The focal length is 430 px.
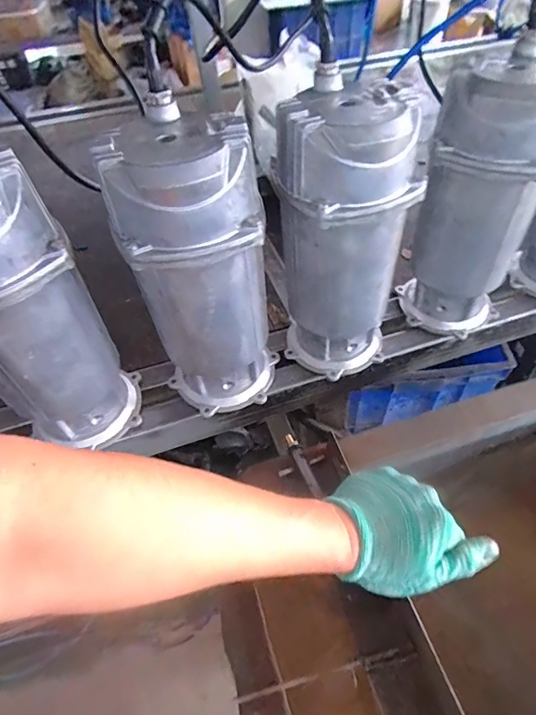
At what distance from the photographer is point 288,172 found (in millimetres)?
383

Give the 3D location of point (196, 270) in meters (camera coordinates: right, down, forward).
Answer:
(-0.058, -0.071, 0.361)

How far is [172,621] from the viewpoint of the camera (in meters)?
1.079

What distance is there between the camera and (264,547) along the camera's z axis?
0.956 ft

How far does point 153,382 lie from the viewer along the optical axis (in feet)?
1.891

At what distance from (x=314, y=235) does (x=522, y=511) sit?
428mm

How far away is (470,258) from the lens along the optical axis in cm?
48.7

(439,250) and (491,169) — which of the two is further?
(439,250)

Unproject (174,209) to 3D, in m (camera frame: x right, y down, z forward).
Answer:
(-0.069, -0.110, 0.332)

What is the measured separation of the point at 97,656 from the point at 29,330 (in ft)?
3.371

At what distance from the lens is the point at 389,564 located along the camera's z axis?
32.4 cm

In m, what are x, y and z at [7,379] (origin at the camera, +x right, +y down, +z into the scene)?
(-0.229, 0.020, 0.392)

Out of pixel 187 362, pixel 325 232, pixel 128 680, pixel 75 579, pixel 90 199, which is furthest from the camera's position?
pixel 128 680

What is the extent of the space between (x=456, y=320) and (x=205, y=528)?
1.501 feet

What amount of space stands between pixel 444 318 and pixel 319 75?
1.110ft

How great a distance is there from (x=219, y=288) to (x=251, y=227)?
6.0 centimetres

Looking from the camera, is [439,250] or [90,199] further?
[90,199]

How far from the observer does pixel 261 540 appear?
0.949 feet

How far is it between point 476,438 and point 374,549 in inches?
9.87

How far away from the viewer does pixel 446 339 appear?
1.903ft

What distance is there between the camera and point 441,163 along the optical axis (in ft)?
1.474

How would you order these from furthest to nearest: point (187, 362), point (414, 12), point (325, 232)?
point (414, 12)
point (187, 362)
point (325, 232)

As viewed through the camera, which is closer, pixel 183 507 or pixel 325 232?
pixel 183 507
